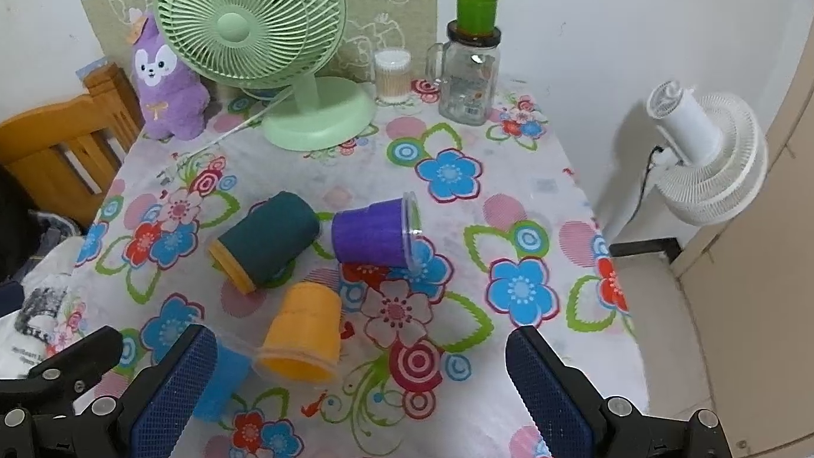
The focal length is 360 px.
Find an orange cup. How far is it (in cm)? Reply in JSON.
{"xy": [304, 333], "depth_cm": 27.1}
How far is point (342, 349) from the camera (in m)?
0.325
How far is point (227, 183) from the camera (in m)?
0.472
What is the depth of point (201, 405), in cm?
25.7
